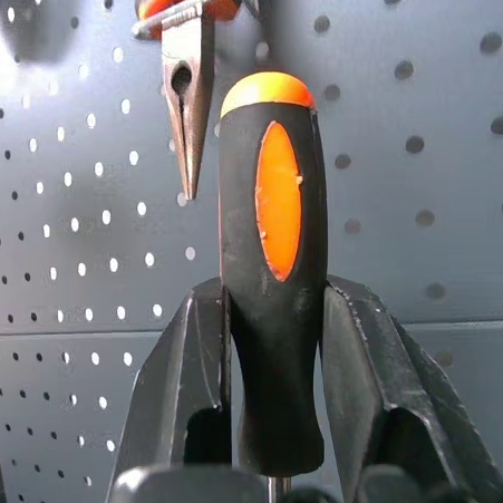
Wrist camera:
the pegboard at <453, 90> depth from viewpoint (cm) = 14.6
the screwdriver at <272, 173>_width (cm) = 2.0
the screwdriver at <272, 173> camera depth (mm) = 86
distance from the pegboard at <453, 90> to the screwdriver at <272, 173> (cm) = 9.7
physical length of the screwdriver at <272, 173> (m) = 0.089
